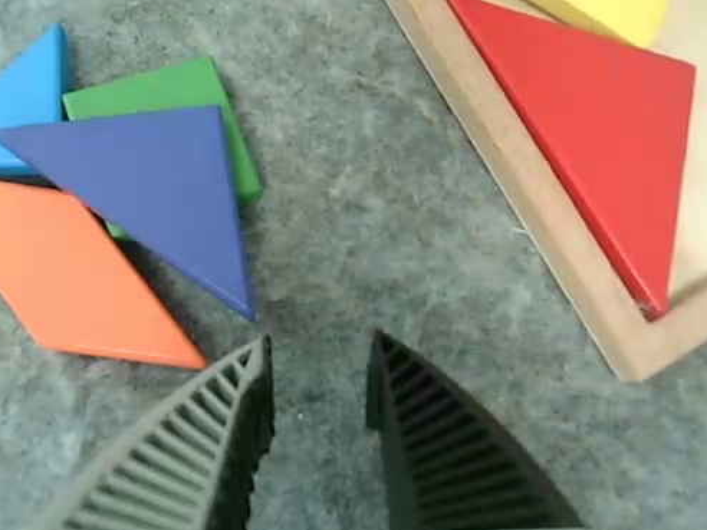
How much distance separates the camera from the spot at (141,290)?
13.3 centimeters
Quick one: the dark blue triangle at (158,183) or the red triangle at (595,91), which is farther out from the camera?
The red triangle
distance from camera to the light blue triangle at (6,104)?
13.7 centimeters
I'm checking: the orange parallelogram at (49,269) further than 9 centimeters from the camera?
Yep
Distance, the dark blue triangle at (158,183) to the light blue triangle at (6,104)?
3.8 centimeters
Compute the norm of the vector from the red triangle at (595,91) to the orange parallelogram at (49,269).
12.8 centimeters
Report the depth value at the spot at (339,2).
16.0 centimeters
